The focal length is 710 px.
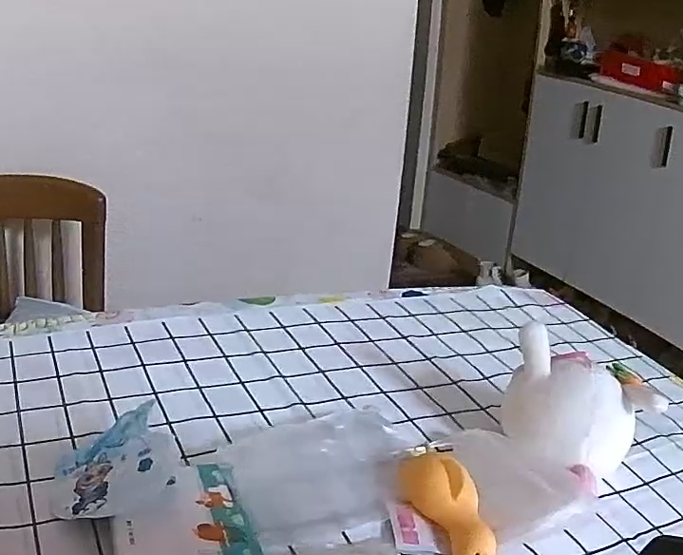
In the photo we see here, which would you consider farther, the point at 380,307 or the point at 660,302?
the point at 660,302

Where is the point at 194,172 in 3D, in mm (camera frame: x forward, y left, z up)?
(1378, 283, 212)

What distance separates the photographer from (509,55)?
3.13m

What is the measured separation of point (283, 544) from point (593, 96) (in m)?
2.45

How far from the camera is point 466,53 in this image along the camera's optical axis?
3286mm

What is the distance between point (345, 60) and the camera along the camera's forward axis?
1.46m

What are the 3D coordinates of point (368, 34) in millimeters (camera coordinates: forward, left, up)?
(1463, -68, 520)

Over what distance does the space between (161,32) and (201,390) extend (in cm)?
89.4

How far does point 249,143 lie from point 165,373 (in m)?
0.89

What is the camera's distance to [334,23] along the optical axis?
1417 mm

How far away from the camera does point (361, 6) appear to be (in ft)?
4.70

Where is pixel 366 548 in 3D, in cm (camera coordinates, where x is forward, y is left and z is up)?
(41.6, -1.8, -16.5)

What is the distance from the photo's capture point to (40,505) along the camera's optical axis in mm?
416

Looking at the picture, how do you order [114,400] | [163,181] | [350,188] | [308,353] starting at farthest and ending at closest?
1. [350,188]
2. [163,181]
3. [308,353]
4. [114,400]

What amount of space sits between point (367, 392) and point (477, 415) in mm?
98

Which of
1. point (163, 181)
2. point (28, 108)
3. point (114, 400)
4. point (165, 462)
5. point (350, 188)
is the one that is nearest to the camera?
point (165, 462)

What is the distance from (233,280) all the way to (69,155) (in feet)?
1.45

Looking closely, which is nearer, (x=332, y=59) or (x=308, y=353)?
(x=308, y=353)

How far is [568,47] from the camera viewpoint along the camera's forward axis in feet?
8.65

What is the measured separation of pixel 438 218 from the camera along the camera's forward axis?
336.5cm

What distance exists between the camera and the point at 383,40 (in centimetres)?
148.6

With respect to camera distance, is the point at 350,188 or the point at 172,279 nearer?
the point at 172,279

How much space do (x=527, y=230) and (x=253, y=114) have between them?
1753 mm
